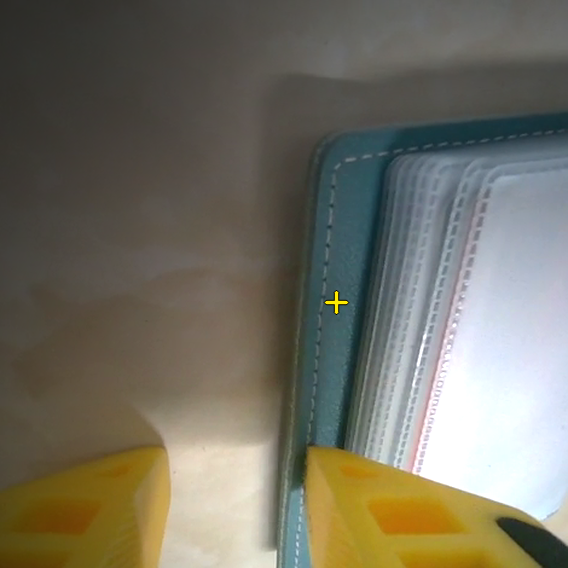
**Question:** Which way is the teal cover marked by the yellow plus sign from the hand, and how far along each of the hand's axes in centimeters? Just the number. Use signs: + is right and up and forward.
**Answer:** +1.6, +3.7, +0.0

